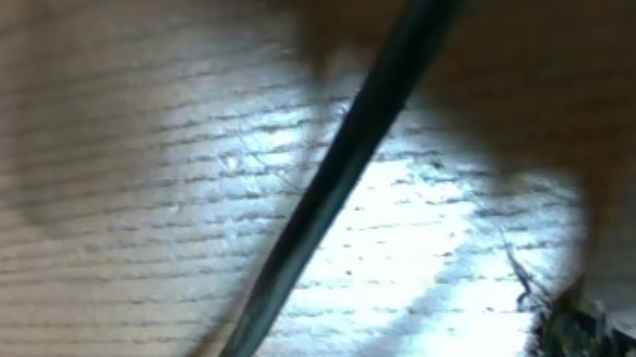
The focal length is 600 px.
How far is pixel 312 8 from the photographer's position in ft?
0.266

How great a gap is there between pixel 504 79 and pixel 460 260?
0.030 meters

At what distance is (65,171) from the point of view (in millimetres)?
101

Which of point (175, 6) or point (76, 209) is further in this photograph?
point (76, 209)

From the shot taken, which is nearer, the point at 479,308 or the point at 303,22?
the point at 303,22

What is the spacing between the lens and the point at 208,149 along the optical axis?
95mm

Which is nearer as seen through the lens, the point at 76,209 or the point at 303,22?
the point at 303,22

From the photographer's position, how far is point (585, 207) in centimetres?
9.1

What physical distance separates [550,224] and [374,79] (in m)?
0.034

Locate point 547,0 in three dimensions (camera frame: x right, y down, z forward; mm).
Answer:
(28, -22, 77)

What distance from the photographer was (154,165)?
9.8cm

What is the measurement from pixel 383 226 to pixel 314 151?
1.7 centimetres

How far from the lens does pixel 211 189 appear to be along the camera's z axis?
9.9 cm

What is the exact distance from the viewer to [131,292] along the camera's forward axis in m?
0.113

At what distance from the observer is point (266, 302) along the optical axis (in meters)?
0.109

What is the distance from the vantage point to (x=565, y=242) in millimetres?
94

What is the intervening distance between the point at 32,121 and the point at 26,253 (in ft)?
0.102

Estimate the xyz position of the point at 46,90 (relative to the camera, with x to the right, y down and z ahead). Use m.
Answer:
(-0.045, -0.015, 0.093)

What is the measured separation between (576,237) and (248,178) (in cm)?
4.9

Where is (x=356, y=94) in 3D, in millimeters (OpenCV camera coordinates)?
(5, -12, 87)
